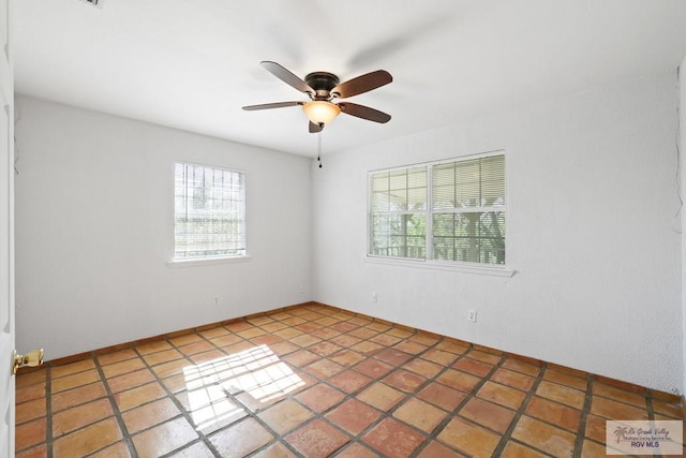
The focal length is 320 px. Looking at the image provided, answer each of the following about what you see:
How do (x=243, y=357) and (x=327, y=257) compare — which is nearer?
(x=243, y=357)

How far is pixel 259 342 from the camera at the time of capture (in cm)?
354

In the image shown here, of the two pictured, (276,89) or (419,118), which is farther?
(419,118)

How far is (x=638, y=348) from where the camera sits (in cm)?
249

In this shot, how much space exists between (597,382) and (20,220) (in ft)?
16.8

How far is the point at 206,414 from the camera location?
2.20 meters

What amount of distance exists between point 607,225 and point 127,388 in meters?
4.12

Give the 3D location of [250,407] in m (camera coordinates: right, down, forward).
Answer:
(-0.67, 1.29, 2.30)

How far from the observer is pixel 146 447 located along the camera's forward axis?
1.87 meters

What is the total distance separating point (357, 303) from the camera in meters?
4.55

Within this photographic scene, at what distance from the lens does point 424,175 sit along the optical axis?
3883 millimetres

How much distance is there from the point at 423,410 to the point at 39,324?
340 cm

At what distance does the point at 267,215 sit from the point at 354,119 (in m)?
2.01

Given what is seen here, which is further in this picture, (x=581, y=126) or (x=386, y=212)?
(x=386, y=212)

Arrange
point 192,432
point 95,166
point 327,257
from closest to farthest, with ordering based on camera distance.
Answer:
point 192,432 < point 95,166 < point 327,257

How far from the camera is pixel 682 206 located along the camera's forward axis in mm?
2266

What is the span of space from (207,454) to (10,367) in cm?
130

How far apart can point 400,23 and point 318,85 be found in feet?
2.41

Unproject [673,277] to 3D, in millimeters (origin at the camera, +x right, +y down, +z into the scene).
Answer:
(2467, 360, 2355)

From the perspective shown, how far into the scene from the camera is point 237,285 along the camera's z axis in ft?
14.1

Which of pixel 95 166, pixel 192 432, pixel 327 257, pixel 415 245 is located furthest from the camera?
pixel 327 257

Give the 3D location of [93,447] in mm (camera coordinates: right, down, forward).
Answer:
(-1472, 1291, 1864)

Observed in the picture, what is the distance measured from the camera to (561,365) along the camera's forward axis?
284cm
